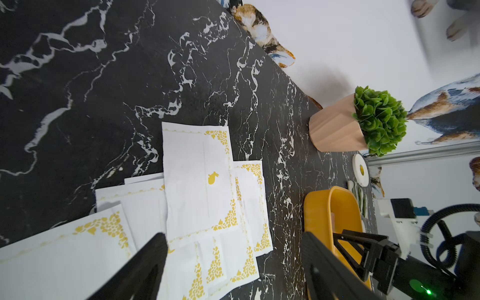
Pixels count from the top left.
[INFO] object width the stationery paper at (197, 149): 95 mm.
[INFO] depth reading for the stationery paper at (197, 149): 235 mm.
